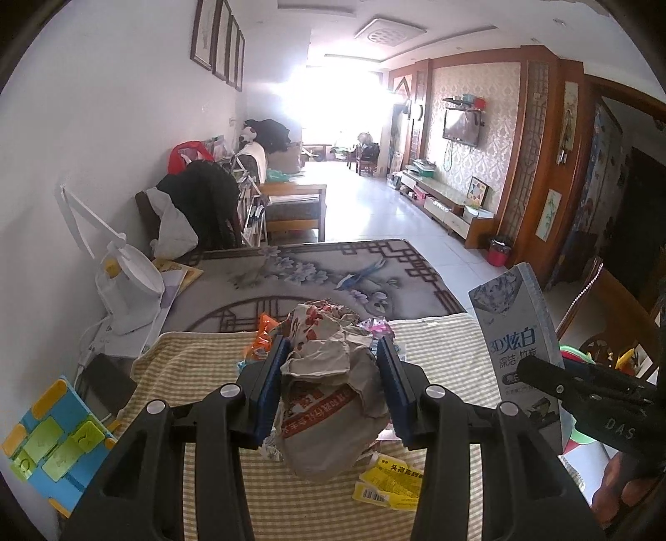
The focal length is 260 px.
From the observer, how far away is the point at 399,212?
321.7 cm

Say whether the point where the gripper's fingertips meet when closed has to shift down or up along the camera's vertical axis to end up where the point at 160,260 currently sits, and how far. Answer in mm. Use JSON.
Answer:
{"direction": "up", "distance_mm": 95}

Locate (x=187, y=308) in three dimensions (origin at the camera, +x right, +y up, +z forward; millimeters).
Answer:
(-336, -66, 519)

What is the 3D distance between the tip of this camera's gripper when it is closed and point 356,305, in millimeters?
439

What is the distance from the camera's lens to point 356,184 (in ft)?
13.937

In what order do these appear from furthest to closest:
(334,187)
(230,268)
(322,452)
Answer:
(334,187)
(230,268)
(322,452)

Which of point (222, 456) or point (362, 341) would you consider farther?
point (362, 341)

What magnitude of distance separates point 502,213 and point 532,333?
9.083 feet

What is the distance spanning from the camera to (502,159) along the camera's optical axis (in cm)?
209.5

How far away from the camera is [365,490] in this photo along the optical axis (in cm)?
24.1

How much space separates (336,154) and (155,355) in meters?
5.593

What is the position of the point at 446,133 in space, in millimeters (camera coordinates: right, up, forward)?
(1552, 2030, 2867)

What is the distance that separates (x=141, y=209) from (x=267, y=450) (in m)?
0.801

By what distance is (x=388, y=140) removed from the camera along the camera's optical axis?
4.441m

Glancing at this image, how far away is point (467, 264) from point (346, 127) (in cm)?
394.1

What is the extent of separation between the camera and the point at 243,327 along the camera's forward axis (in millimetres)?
491

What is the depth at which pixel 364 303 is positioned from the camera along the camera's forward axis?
1.879 ft

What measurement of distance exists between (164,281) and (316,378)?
65.3cm

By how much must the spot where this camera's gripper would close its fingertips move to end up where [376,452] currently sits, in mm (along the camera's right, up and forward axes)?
(58, -196, 154)

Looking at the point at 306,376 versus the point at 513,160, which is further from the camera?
the point at 513,160

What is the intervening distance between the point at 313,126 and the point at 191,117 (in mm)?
4135

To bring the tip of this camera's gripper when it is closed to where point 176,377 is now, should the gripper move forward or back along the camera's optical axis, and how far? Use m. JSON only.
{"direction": "forward", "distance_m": 0.238}

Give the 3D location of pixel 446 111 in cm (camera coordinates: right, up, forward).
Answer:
(154.8, 232.9, 271.3)

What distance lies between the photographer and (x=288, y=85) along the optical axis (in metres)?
2.731

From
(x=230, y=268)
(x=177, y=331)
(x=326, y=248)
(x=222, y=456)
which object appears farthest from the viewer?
(x=326, y=248)

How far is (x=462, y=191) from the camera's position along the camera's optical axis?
2.901m

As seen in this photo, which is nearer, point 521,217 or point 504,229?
point 521,217
